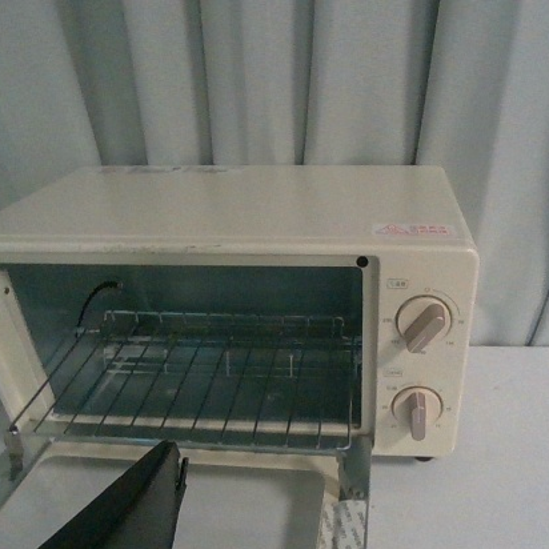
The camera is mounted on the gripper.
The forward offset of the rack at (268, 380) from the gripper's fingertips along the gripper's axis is 32 cm.
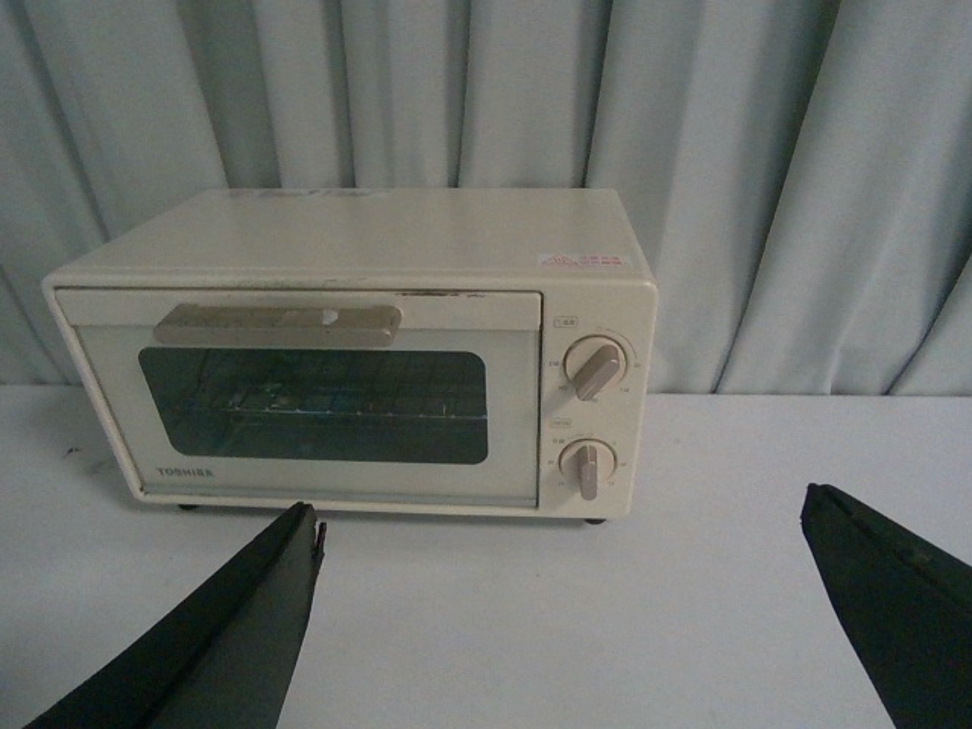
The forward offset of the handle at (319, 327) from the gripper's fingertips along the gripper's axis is 22 cm.
